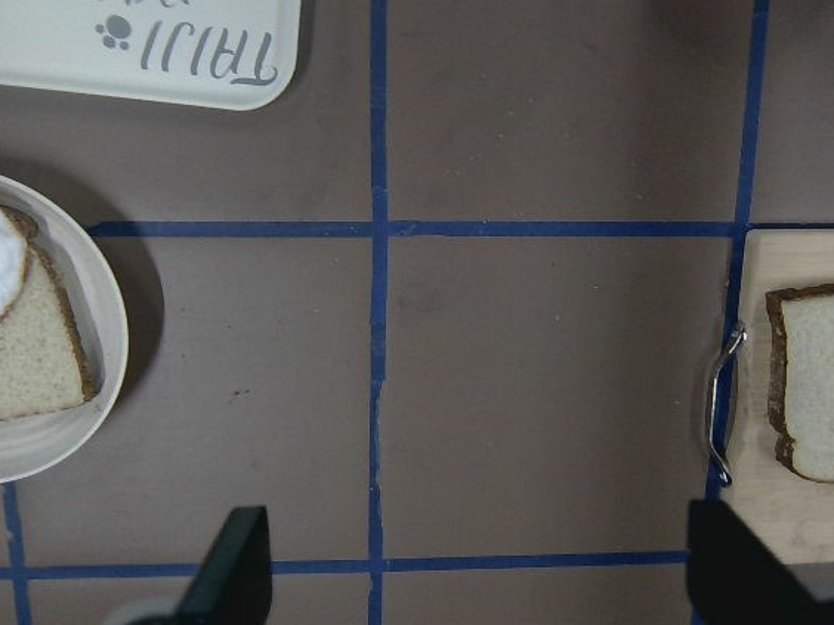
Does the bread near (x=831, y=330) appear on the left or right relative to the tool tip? Right, as far as I can tell.
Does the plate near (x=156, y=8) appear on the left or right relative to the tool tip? Left, as far as I can tell.
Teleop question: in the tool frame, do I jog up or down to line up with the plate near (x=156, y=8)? It's up.
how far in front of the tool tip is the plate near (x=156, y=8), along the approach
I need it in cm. 26.5cm in the pointing direction.
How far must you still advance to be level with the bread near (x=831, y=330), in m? About 0.283m along the axis.
